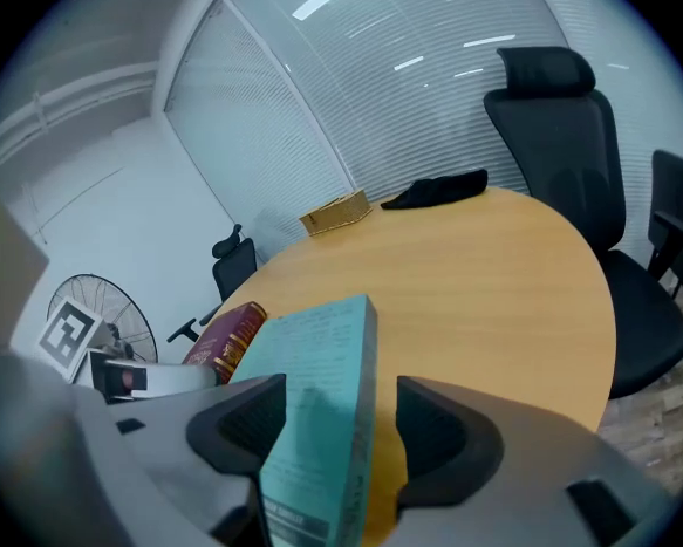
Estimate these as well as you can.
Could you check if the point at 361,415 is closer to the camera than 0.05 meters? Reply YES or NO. NO.
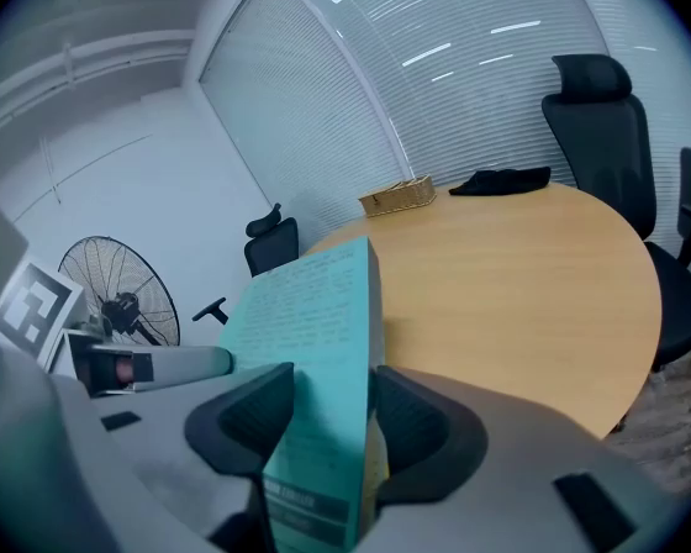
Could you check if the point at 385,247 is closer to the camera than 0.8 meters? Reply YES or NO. YES.
